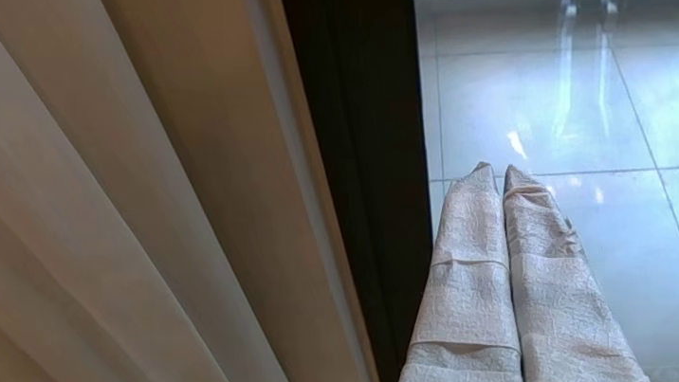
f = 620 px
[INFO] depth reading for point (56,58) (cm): 39.1
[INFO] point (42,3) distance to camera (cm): 37.4
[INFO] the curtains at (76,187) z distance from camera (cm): 42.3
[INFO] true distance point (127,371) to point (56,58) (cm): 25.3
